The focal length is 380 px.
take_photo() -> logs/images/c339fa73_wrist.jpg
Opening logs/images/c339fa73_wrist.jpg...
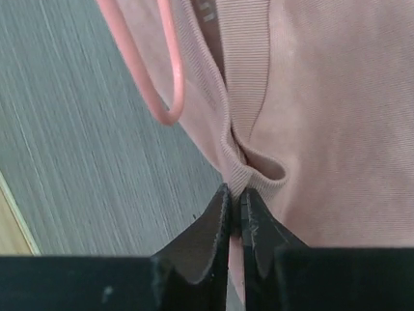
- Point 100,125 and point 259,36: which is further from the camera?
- point 100,125
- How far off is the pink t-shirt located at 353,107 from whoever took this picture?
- 0.135 m
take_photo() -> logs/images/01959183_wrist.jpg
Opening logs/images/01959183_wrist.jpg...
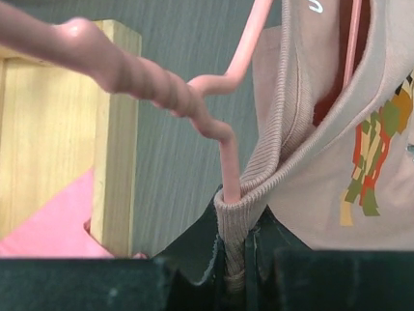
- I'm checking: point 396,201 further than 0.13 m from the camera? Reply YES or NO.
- YES
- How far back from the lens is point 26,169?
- 0.527 m
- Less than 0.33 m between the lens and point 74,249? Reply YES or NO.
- NO
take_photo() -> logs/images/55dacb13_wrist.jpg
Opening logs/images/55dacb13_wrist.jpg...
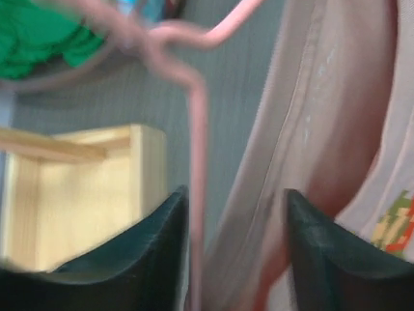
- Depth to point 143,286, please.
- 0.073 m
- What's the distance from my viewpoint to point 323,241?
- 0.089 m
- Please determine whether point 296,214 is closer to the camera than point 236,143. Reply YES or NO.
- YES
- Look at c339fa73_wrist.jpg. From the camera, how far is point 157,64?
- 0.219 m
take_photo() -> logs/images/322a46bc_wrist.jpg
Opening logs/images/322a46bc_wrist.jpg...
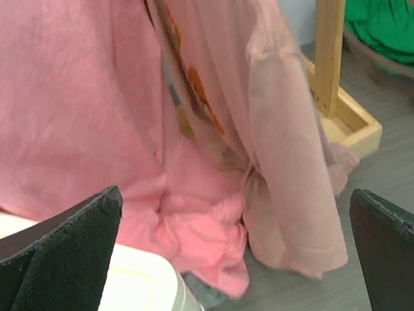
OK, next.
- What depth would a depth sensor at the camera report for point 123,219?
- 0.494 m
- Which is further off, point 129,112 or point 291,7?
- point 291,7
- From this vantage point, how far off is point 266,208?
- 0.523 m
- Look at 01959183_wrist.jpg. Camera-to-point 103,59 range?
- 0.071 m
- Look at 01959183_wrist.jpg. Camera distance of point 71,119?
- 0.500 m
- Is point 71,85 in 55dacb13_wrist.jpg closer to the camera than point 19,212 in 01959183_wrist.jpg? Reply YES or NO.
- NO
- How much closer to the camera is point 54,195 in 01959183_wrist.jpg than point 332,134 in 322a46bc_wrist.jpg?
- 0.120 m
